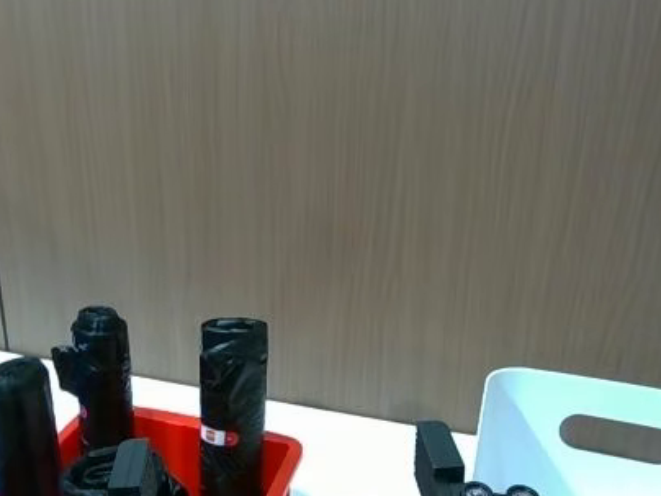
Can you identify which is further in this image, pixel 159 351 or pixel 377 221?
pixel 159 351

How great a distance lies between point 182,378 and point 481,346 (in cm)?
30.9

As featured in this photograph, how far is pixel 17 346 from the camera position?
28.00 inches

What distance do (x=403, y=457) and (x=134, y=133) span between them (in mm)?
387

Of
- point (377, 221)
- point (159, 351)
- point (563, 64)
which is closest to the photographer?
point (563, 64)

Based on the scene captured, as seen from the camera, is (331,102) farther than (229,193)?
No

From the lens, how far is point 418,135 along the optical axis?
536mm

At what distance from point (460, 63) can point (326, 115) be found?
11.6 cm

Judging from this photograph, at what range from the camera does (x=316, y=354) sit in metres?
0.631

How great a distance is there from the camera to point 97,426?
0.450 m

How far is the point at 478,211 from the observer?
545mm

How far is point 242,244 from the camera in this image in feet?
2.001

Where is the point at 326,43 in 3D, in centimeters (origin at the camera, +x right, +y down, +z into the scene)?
(-0.4, -16.8, 53.0)

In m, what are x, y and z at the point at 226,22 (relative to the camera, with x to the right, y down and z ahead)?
(-0.089, -0.194, 0.545)

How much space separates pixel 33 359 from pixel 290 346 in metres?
0.302

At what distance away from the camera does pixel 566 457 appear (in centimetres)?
49.9

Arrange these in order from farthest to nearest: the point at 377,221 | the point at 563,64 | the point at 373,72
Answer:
the point at 377,221, the point at 373,72, the point at 563,64

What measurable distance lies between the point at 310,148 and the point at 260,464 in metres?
0.266

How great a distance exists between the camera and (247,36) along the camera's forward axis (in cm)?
54.5

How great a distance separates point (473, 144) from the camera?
52.7cm

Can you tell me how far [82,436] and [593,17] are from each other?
476 mm

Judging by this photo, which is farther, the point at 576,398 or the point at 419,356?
the point at 419,356

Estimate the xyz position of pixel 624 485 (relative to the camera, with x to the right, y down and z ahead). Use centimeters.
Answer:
(21.6, 17.6, 49.5)
